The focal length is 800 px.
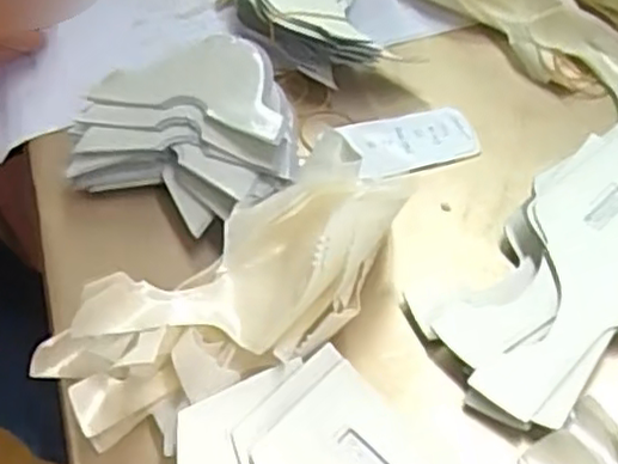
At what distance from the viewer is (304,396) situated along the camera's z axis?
1.306ft

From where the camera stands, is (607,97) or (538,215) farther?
(607,97)

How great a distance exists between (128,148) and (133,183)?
22 mm

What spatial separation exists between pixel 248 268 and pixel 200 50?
17.4 centimetres

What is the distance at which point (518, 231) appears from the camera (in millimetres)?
449

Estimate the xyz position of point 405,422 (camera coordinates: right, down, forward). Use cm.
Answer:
(4.8, 9.4, 39.6)

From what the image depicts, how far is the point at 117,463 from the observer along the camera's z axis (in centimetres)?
40.2

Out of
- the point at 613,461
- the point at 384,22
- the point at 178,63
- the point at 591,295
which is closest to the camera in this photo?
the point at 613,461

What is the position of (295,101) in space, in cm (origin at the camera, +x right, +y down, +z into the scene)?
(-0.9, -9.0, 55.2)

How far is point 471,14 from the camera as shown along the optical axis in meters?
0.57

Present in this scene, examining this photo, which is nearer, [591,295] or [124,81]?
[591,295]

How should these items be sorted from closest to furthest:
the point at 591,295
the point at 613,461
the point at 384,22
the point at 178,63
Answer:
the point at 613,461
the point at 591,295
the point at 178,63
the point at 384,22

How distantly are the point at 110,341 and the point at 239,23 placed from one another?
291mm

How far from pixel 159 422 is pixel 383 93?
266 millimetres

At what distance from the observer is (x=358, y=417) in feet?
1.29

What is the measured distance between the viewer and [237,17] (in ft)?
1.95

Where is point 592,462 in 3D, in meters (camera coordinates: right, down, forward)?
(0.132, 0.107, 0.371)

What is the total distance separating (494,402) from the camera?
389 mm

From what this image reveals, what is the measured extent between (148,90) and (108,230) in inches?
3.64

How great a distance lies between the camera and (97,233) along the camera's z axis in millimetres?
513

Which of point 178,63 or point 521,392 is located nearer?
point 521,392

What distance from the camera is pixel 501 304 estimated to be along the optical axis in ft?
1.39

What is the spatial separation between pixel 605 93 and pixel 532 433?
0.839 feet
